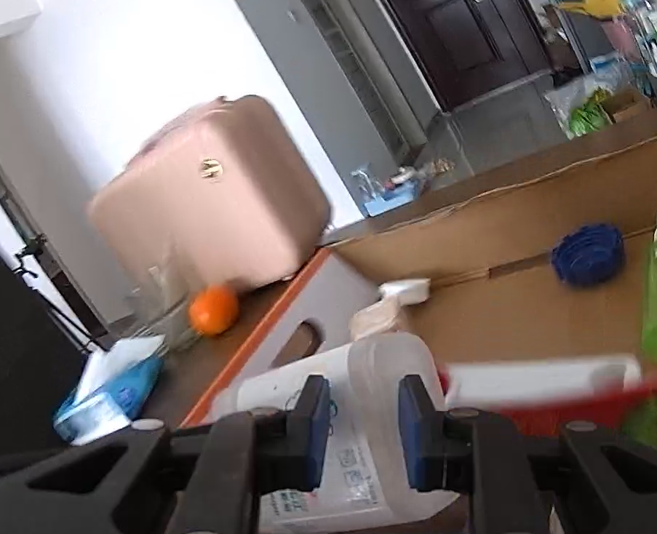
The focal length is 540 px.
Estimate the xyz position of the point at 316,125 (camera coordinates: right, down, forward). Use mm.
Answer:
(-75, -802, 3008)

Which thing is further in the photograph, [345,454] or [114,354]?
[114,354]

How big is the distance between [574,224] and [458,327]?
118 millimetres

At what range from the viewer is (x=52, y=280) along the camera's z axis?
3806 millimetres

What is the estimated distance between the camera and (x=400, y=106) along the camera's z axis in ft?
13.416

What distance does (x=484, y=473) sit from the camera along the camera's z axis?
0.240ft

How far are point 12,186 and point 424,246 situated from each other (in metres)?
4.594

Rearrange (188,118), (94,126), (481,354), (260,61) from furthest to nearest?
(94,126) → (260,61) → (188,118) → (481,354)

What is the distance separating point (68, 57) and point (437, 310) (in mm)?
3685

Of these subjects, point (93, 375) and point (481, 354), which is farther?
point (93, 375)

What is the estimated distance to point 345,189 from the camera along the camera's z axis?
311.8 centimetres

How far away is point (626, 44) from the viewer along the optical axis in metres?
2.127

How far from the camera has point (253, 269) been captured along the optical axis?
2.294ft

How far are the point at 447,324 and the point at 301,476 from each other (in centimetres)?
33.1

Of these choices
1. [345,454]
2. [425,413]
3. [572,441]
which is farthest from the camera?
[345,454]

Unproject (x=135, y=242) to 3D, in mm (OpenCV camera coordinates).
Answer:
(-276, -34, 739)

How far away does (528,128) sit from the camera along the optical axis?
10.815 feet

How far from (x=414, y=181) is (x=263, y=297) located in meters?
2.605

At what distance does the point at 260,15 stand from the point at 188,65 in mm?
510

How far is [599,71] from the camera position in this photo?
93.58 inches

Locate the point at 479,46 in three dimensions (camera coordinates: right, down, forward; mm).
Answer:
(1320, -1953, 4383)

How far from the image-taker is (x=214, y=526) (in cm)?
6.1

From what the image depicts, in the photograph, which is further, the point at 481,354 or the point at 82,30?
the point at 82,30
